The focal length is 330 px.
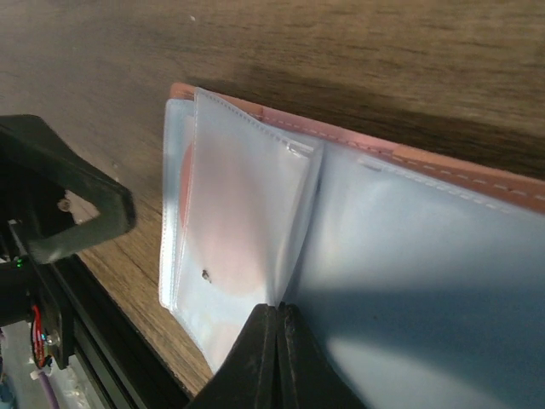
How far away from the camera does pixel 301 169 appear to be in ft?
0.29

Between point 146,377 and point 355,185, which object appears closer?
point 355,185

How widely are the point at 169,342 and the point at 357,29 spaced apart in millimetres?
165

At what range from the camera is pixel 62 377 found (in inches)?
12.40

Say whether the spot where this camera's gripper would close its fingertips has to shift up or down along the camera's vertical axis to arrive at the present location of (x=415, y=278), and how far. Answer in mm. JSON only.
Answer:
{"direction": "up", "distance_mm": 18}

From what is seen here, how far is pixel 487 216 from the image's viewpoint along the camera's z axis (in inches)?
2.52

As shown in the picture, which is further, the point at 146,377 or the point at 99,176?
the point at 146,377

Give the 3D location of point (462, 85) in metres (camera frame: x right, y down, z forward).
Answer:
(0.041, -0.025, 0.070)

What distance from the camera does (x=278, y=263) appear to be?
9.8 centimetres

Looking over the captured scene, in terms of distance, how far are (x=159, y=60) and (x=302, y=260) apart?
11.4cm

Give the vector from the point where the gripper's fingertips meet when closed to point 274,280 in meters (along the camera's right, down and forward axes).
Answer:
(0.000, -0.011, 0.005)

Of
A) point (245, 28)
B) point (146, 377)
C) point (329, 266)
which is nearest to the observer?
point (329, 266)

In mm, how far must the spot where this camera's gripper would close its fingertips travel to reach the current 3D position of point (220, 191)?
48

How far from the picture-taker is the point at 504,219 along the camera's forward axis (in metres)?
0.06

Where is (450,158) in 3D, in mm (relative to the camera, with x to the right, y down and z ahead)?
(38, -10, 69)

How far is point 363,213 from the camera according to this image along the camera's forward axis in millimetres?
81

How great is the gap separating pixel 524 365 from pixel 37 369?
45.7cm

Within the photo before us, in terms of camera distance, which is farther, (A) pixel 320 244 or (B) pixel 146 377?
(B) pixel 146 377

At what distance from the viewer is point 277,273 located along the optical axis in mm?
99

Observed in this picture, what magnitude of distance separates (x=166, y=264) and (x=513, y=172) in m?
0.13

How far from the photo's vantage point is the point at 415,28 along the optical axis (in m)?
0.07

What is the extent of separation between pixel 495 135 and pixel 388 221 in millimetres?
28

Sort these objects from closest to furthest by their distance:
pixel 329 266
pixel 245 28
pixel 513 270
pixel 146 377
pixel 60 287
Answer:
pixel 513 270 < pixel 329 266 < pixel 245 28 < pixel 146 377 < pixel 60 287

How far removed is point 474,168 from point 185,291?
121 millimetres

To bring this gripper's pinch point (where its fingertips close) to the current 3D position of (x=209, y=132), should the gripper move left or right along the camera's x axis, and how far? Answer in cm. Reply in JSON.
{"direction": "left", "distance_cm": 2.3}

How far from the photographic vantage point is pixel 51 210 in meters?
0.15

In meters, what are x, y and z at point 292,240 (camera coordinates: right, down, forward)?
(0.006, 0.010, 0.094)
